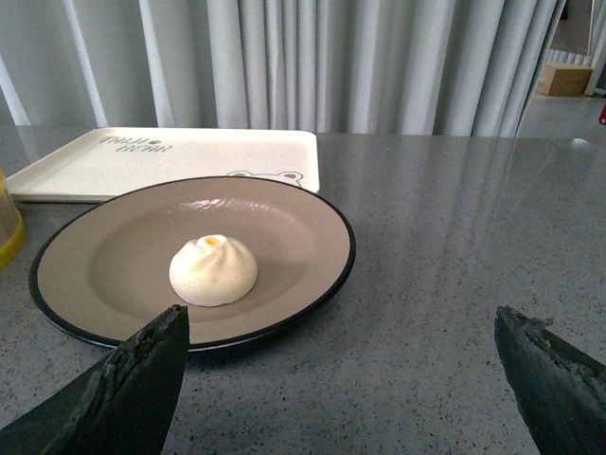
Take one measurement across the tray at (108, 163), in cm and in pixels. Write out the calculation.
Physical size ≈ 39.5 cm
Edges: (26, 168), (316, 155)
Size in the image = √((316 − 26)² + (168 − 155)²) = 290 px
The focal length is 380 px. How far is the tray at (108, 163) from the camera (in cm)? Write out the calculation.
Distance from the camera = focal length × physical size ÷ size in the image = 380 × 39.5 ÷ 290 = 51.8 cm
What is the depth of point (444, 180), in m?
0.517
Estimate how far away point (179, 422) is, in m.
0.206
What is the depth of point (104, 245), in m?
0.290
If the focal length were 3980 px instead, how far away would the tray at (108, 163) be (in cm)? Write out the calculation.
Distance from the camera = focal length × physical size ÷ size in the image = 3980 × 39.5 ÷ 290 = 542.1 cm
